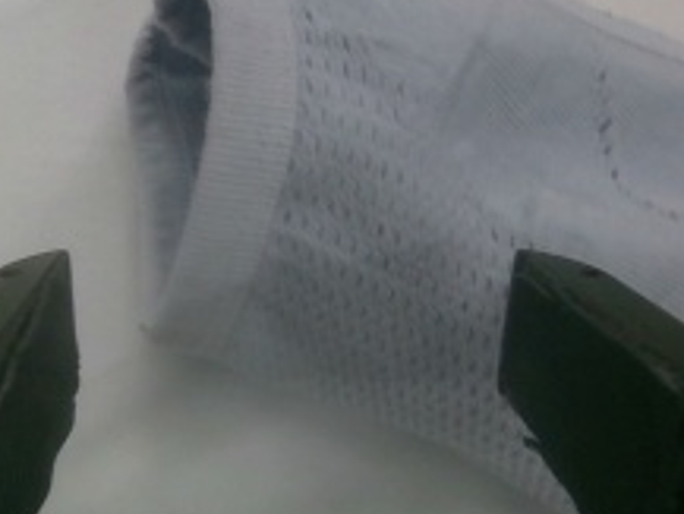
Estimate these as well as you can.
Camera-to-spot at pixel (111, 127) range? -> 164 millimetres
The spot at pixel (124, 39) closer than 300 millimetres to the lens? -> yes
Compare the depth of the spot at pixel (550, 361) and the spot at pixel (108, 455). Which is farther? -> the spot at pixel (108, 455)
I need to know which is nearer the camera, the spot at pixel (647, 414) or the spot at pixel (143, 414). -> the spot at pixel (647, 414)
